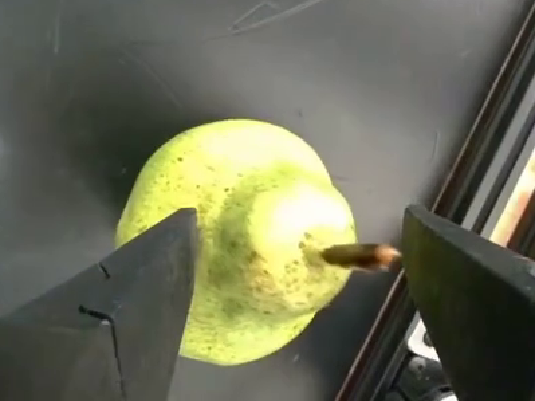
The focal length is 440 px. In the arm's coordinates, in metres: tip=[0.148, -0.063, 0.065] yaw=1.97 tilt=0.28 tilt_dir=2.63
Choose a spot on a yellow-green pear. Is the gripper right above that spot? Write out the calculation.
Yellow-green pear: at (243, 234)
Going straight down, the gripper lands at: (309, 231)
Gap right in the image ≈ -0.019 m
Gap up in the image ≈ 0.002 m
Image right, in the arm's axes = (cos(yaw), sin(yaw)) = (cos(1.97), sin(1.97)) = (-0.389, 0.921)
Image up, in the arm's axes = (-sin(yaw), cos(yaw)) = (-0.921, -0.389)
Move = gap right × image right + gap up × image up = -0.019 × (-0.389, 0.921) + 0.002 × (-0.921, -0.389) = (0.006, -0.018) m
New position = tip + move = (0.148, -0.063) + (0.006, -0.018) = (0.154, -0.081) m
Length of the move = √(0.006² + (-0.018)²) = 0.019 m
Lined up (within 0.02 m)? 0.019 < 0.02, so yes
